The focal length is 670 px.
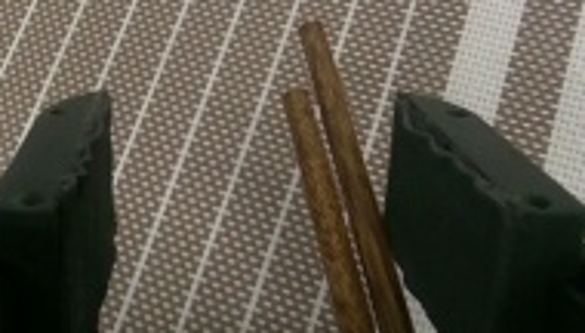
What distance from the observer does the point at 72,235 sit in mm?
74

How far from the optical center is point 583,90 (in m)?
0.15

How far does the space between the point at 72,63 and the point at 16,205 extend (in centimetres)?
9.5

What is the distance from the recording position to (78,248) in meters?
0.08

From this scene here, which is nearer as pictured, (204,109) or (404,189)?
(404,189)

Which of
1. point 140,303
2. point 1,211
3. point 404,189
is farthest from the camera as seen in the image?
point 140,303

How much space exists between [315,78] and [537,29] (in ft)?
0.18

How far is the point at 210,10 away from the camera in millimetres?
158

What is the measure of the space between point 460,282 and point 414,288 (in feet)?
0.04

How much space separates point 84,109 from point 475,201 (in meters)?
0.05

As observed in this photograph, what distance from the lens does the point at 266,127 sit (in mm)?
151

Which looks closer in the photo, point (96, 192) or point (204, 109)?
point (96, 192)

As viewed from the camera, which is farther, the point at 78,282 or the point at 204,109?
the point at 204,109

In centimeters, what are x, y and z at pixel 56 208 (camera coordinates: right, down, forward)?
(-2.5, 0.5, 7.0)

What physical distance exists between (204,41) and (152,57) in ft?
0.04

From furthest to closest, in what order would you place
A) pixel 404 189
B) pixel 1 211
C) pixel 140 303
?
pixel 140 303, pixel 404 189, pixel 1 211

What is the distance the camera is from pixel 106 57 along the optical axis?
15.6 cm

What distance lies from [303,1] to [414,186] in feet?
0.25

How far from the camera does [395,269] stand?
102mm

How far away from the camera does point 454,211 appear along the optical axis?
0.09 m

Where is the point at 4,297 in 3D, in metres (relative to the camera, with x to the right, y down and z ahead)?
(-0.032, 0.014, 0.071)

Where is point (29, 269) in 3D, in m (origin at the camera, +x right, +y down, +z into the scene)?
(-0.029, 0.011, 0.070)

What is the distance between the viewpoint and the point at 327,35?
6.13 inches
